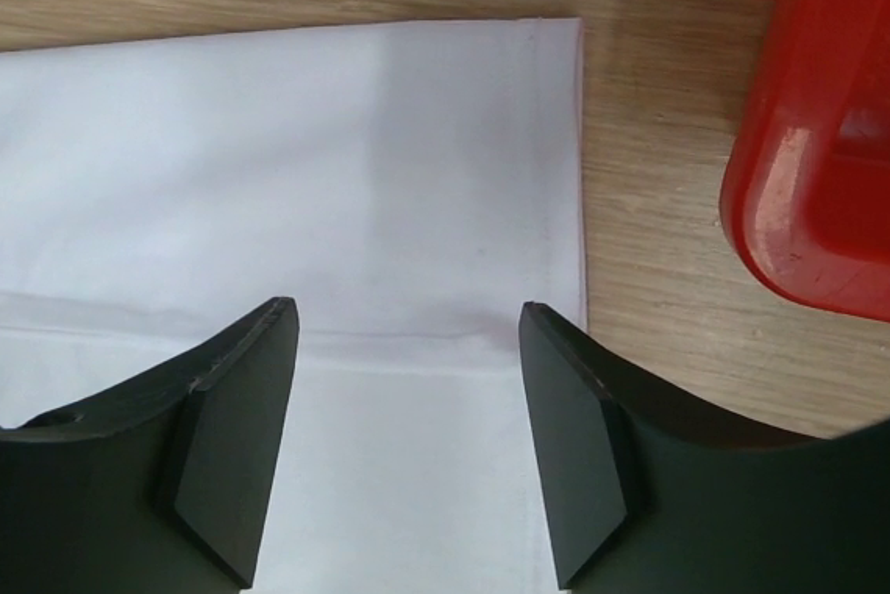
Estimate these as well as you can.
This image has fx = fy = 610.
If every pixel's y were replaced by height minus y, which side would the white cloth at (117, 196) land on, right or left? Return JSON.
=> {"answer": "left"}
Stitching this image onto the right end of a panorama, would the red plastic tray at (817, 185) sit nearer the stitch line than the far edge? Return JSON.
=> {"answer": "no"}
